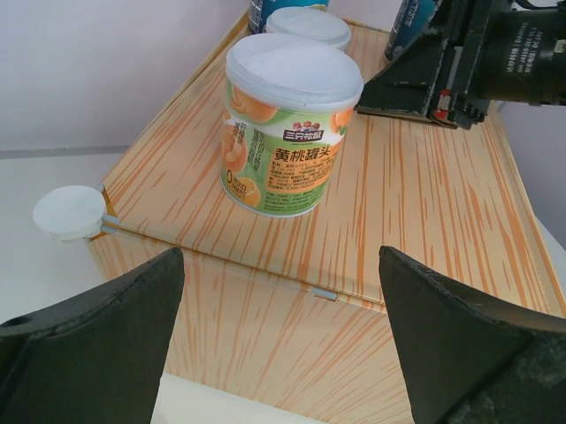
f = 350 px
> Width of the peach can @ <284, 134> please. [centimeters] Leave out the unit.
7.0
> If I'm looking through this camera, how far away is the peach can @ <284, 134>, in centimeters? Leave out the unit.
17.9
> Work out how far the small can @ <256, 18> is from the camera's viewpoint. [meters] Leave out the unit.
0.372
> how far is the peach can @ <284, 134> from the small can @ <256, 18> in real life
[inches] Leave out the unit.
10.2
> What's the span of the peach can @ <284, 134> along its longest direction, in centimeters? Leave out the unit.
10.8
